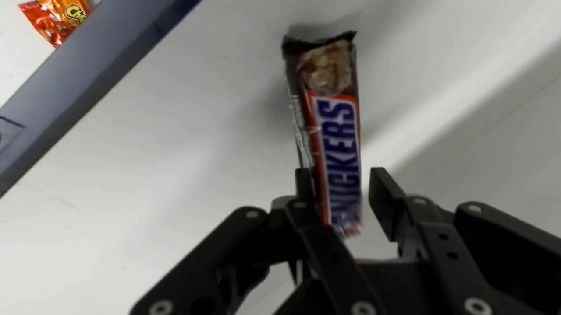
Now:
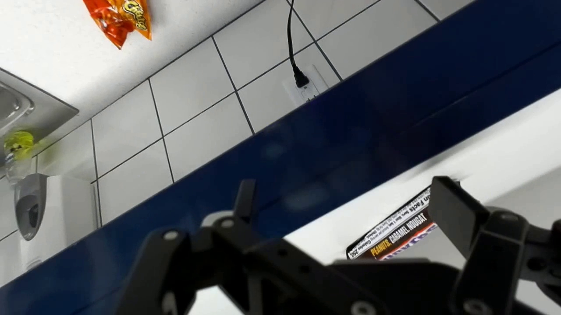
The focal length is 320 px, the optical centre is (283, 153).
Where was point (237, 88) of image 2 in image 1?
hidden
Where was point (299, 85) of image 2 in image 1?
hidden
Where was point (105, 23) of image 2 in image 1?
[49, 33]
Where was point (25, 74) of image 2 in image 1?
out of view
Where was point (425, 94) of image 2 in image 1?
out of view
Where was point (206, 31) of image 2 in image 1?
hidden
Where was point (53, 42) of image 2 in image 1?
[3, 63]
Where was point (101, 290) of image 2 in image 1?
out of view
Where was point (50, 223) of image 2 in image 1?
hidden
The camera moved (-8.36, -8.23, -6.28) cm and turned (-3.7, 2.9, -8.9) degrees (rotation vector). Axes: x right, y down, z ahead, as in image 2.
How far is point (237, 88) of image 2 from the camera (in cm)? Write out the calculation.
In image 1: hidden, so can't triangulate
Estimated depth ≈ 71.1 cm
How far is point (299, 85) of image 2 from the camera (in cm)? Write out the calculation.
In image 1: hidden, so can't triangulate
Estimated depth ≈ 64.4 cm
